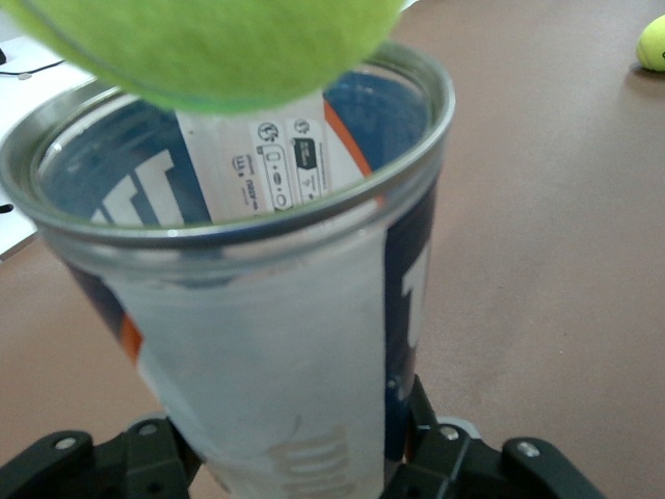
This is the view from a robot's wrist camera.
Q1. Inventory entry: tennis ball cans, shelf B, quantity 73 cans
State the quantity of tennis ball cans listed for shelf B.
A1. The entry lists 73 cans.

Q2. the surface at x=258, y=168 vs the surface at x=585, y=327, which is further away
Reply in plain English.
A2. The surface at x=585, y=327 is further away.

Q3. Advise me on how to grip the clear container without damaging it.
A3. Hold it gently around its sides and keep it upright, since squeezing too hard could dent the thin wall.

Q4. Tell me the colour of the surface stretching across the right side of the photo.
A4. Pinkish brown

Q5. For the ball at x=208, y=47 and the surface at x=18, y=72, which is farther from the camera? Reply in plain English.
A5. The farther one is the surface at x=18, y=72.

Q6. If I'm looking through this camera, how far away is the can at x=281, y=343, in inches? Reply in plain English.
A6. Somewhere near 2.9 in.

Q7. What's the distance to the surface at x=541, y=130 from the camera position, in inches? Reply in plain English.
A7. About 17.6 in.

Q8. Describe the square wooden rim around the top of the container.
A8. The rim is not square or wooden; it is round and looks like silvery metal.

